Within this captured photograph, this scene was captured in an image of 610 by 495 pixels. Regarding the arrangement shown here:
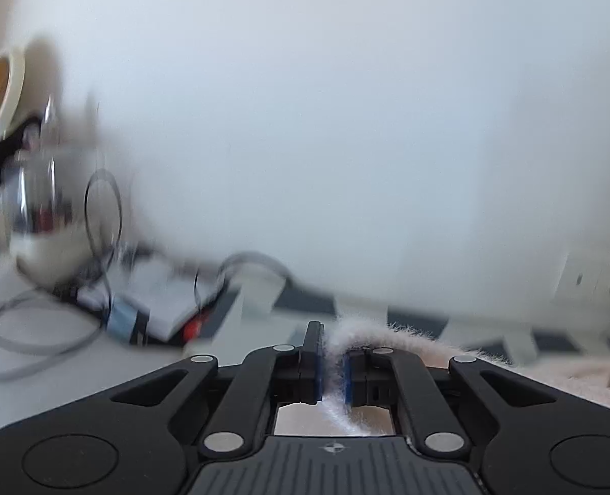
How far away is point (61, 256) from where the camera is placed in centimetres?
61.9

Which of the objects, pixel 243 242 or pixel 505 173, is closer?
pixel 505 173

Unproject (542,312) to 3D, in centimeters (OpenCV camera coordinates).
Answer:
(43.8, 12.4, 59.3)

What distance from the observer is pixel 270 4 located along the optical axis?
1.738ft

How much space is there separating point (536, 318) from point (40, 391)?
2.579 ft

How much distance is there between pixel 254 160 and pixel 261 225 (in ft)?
0.381

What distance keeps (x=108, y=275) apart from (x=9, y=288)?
0.196m

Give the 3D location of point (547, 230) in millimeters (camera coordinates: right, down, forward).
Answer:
(414, -29, 549)

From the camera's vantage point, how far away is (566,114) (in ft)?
1.556

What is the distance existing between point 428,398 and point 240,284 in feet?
1.953

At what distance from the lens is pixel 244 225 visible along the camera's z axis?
0.677m

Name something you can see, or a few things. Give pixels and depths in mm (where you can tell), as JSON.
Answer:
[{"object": "shiny kettle", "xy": [47, 213], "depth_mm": 588}, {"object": "fluffy pale pink garment", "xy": [600, 385]}]

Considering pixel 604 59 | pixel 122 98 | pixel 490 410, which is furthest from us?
pixel 122 98

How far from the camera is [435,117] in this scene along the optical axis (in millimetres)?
539

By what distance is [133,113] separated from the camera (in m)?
0.651

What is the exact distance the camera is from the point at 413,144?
56.3 cm

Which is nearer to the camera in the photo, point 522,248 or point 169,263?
point 522,248

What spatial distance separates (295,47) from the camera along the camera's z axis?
550 mm
